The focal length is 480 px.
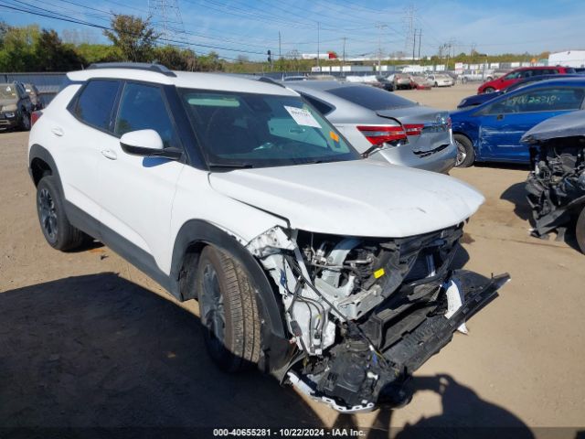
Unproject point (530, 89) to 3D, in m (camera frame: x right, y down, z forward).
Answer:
(4.30, -2.35, 8.67)

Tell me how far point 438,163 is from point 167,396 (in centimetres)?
457

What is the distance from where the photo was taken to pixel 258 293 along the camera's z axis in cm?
270

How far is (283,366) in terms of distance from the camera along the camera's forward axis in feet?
8.76

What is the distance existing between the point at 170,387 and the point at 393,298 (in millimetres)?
1525

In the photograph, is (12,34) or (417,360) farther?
(12,34)

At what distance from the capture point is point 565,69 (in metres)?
21.7

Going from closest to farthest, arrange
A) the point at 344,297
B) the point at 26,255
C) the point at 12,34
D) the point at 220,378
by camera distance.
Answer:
the point at 344,297
the point at 220,378
the point at 26,255
the point at 12,34

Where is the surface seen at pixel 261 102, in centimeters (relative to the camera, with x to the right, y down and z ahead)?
(-25, -95, 393)

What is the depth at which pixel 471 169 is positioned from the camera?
944cm

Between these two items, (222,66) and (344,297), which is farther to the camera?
(222,66)

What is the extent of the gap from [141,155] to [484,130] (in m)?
7.59

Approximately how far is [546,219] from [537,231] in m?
0.27

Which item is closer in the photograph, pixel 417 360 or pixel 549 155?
pixel 417 360

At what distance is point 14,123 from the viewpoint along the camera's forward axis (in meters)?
17.5

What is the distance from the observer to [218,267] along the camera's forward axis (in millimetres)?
2922

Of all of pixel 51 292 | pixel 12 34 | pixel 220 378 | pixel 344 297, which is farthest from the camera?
pixel 12 34

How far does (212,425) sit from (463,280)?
2.04 metres

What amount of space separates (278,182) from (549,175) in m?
4.07

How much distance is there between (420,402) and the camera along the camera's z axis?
116 inches

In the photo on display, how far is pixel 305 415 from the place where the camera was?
285 centimetres

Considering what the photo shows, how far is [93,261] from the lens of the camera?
507 cm

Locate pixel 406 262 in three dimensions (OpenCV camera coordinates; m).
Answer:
(0.63, 0.24, 2.66)
